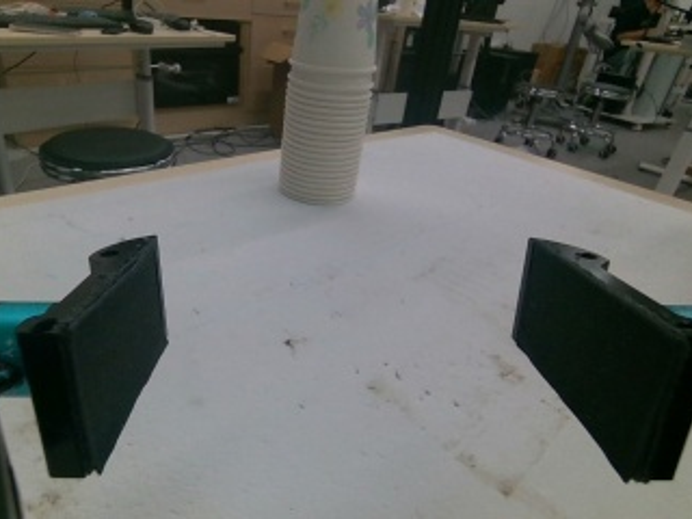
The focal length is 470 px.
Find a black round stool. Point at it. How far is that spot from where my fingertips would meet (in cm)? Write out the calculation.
Where the fingertips would meet: pixel (338, 290), depth ≈ 11.4 cm
Black round stool: pixel (87, 154), depth ≈ 107.9 cm
Forward = object depth - fingertip depth = 107.9 - 11.4 = 96.5 cm
Right of the fingertips ≈ -49.7 cm
Down from the fingertips ≈ -24.9 cm
Total distance = √(forward² + right² + down²) = √(96.5² + (-49.7)² + (-24.9)²) = 111.4 cm
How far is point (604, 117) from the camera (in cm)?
376.9
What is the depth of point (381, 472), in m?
0.188
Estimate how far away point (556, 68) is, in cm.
383.6
